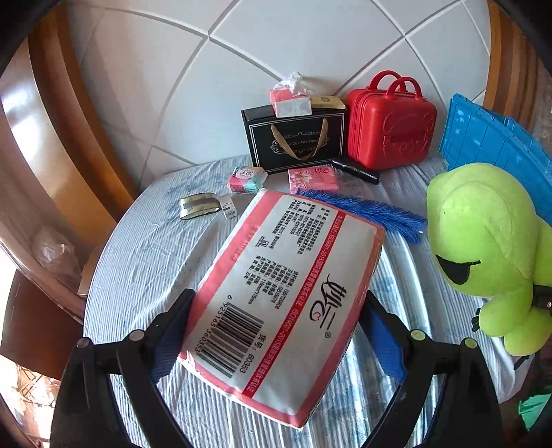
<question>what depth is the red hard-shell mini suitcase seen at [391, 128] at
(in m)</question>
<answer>Depth: 0.442 m.</answer>
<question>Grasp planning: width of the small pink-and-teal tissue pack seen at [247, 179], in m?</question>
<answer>Close to 0.098 m.</answer>
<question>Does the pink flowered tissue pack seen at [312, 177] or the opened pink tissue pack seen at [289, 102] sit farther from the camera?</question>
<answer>The pink flowered tissue pack, by depth.</answer>
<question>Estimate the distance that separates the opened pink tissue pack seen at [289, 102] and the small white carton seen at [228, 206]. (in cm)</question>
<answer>~29.2 cm</answer>
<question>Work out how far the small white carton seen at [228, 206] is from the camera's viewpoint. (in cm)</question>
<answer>Depth: 50.9 cm.</answer>
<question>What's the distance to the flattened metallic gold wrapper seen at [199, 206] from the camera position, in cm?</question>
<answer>Its depth is about 49.9 cm.</answer>
